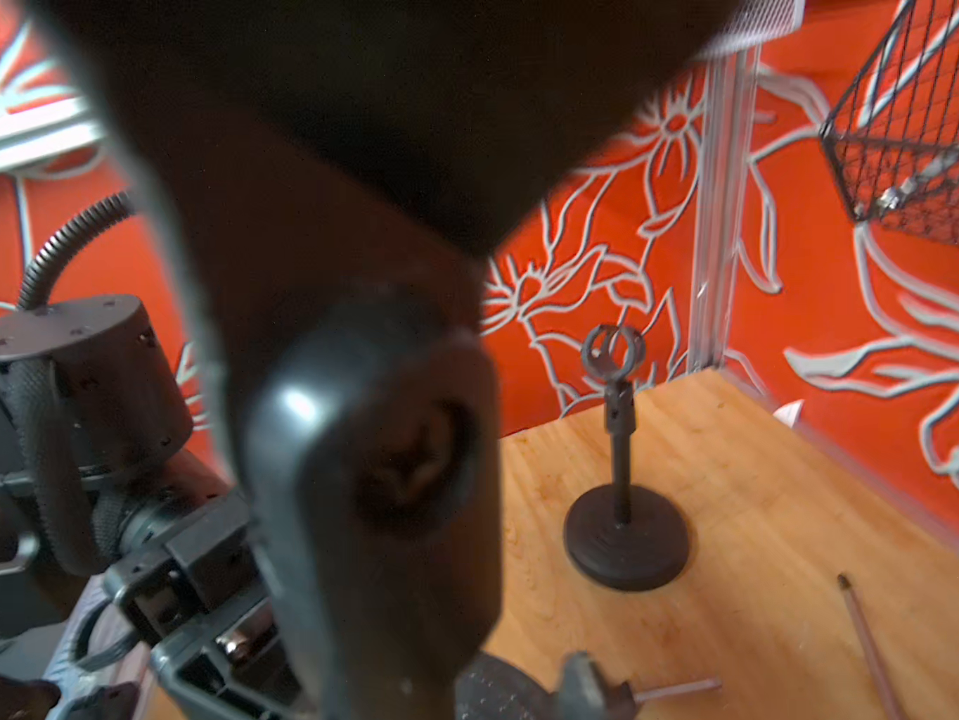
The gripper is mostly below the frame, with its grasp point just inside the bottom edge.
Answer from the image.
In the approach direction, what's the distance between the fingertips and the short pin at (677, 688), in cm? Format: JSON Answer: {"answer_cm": 16.8}
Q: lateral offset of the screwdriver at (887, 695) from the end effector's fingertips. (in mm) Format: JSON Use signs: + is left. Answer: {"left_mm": -290}
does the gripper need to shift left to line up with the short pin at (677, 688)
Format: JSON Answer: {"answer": false}
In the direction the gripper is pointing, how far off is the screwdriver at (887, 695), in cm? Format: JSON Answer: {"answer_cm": 14.8}
